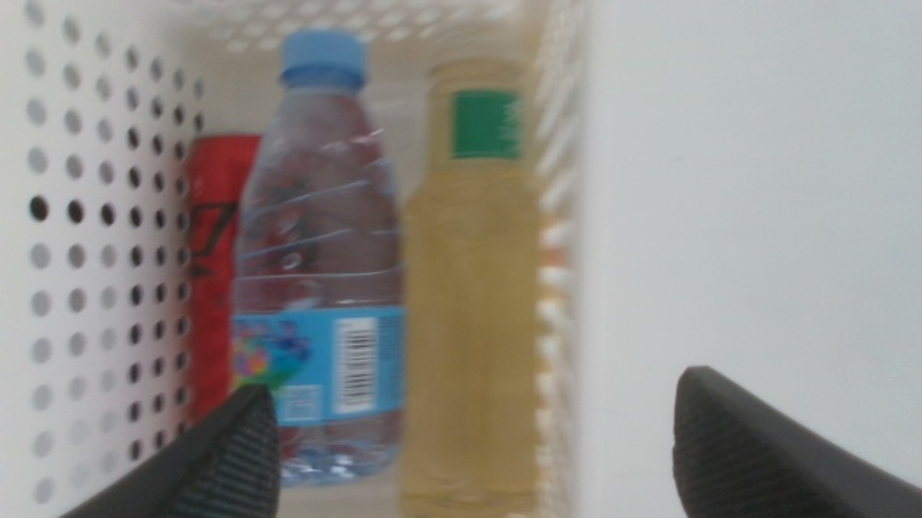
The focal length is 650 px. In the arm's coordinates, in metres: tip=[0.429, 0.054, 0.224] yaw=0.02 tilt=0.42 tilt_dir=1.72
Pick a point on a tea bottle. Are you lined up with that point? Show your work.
Tea bottle: at (468, 304)
Going straight down, the gripper lands at: (495, 358)
Offset right in the image ≈ -0.010 m
Offset up in the image ≈ 0.021 m
Image right, in the arm's axes = (cos(yaw), sin(yaw)) = (cos(0.02), sin(0.02)) = (1.000, 0.020)
Image up, in the arm's axes = (-sin(yaw), cos(yaw)) = (-0.020, 1.000)
Move = offset right × image right + offset up × image up = -0.010 × (1.000, 0.020) + 0.021 × (-0.020, 1.000) = (-0.010, 0.021) m
Target = tip + move = (0.429, 0.054) + (-0.010, 0.021) = (0.419, 0.075) m
Distance to move = √((-0.010)² + 0.021²) = 0.023 m
Lined up (within 0.02 m)? 0.023 ≥ 0.02, so no
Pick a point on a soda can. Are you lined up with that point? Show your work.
Soda can: at (218, 274)
Going straight down, the gripper lands at: (495, 358)
Offset right in the image ≈ -0.120 m
Offset up in the image ≈ 0.037 m
Image right, in the arm's axes = (cos(yaw), sin(yaw)) = (cos(0.02), sin(0.02)) = (1.000, 0.020)
Image up, in the arm's axes = (-sin(yaw), cos(yaw)) = (-0.020, 1.000)
Move = offset right × image right + offset up × image up = -0.120 × (1.000, 0.020) + 0.037 × (-0.020, 1.000) = (-0.121, 0.035) m
Target = tip + move = (0.429, 0.054) + (-0.121, 0.035) = (0.308, 0.089) m
Distance to move = √((-0.121)² + 0.035²) = 0.126 m
Lined up (within 0.02 m)? 0.126 ≥ 0.02, so no
